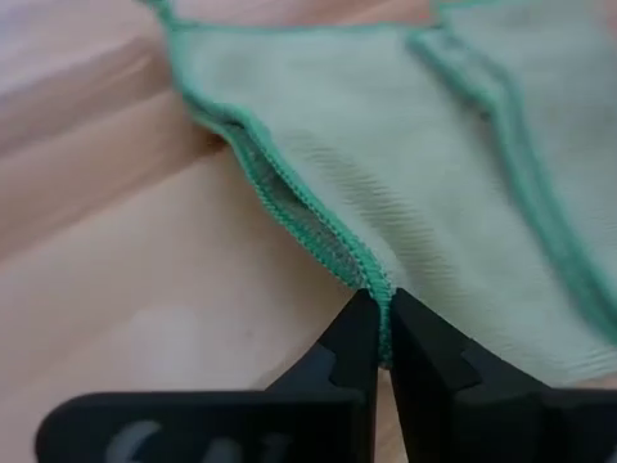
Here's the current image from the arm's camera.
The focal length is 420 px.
By my estimate, the surface at 314,91 is 19.8 centimetres from the camera.
The distance between the lens and the green stitched hem at 369,286 is 10.5 centimetres.
The depth at the surface at 387,234 is 16.1 centimetres.
The picture puts the surface at 338,363 at a depth of 6.6 centimetres.
